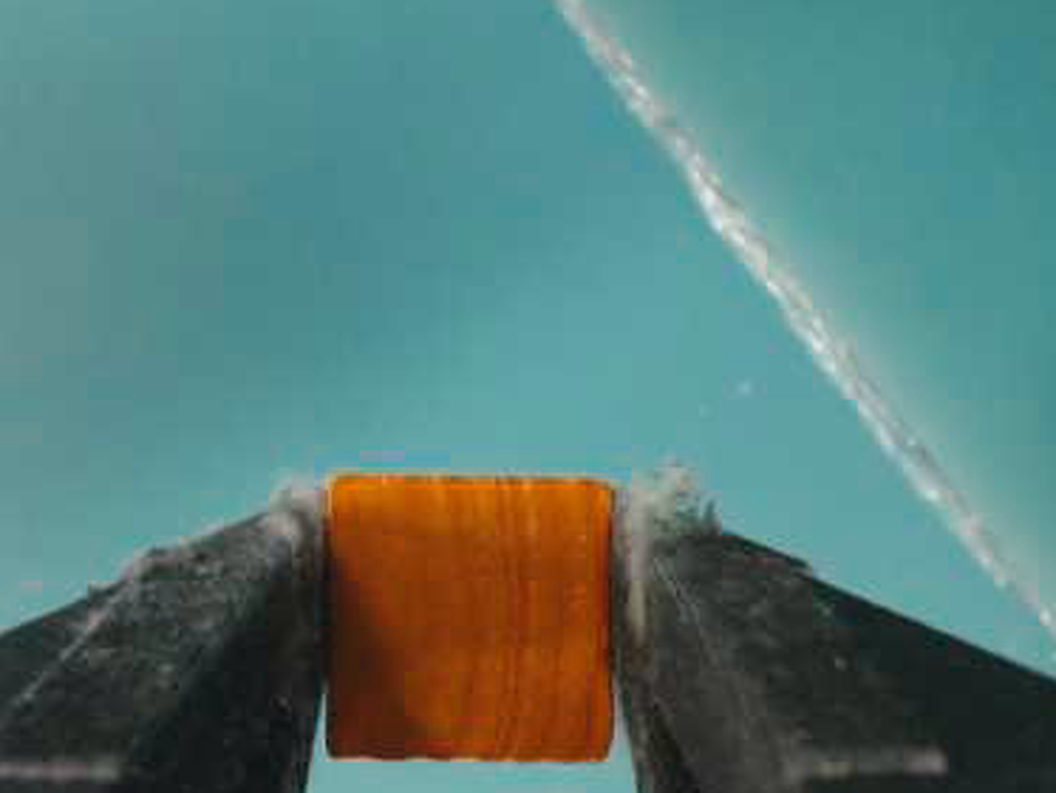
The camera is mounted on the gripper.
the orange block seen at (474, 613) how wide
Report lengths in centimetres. 2.2 centimetres
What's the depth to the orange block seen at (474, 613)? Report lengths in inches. 5.5 inches
